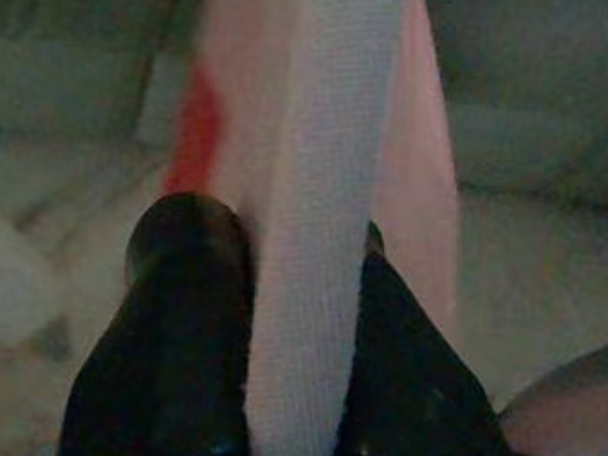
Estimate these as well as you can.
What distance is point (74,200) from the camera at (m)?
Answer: 0.830
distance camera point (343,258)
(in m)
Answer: 0.061
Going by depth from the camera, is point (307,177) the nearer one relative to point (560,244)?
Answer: Yes
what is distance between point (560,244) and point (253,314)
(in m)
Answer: 1.028
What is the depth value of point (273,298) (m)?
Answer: 0.061
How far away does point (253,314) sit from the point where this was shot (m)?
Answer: 0.070
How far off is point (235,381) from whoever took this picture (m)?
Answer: 0.061
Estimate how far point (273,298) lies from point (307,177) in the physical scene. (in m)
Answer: 0.010
